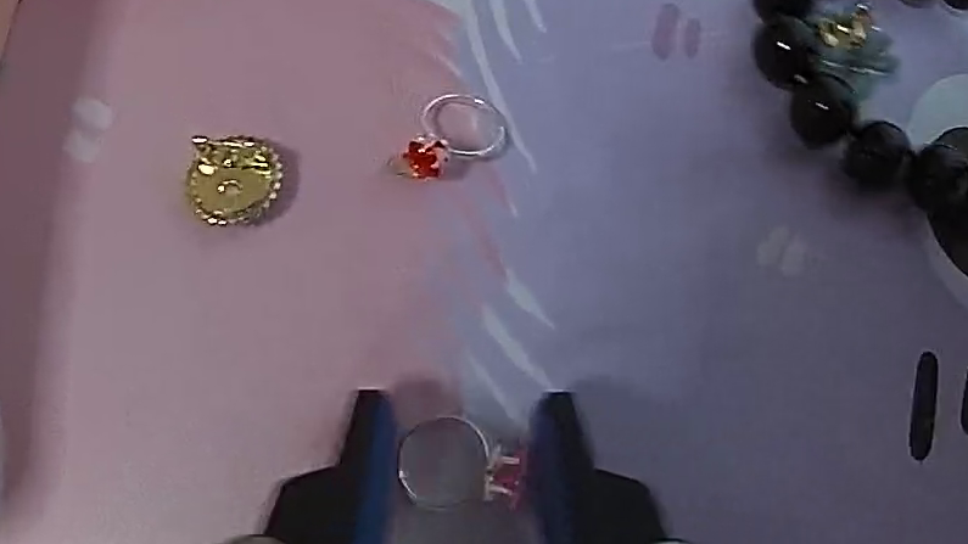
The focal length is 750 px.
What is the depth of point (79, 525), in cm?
12.2
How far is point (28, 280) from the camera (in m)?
0.138
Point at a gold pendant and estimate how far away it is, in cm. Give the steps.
Location: (235, 177)
Edge pixels: (234, 136), (234, 224)
Span in the image = 224 - 136 = 88 px
True span ≈ 1.8 cm
Depth = focal length · true span / span in the image = 750 · 1.8 / 88 = 15.3 cm
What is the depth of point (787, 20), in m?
0.145
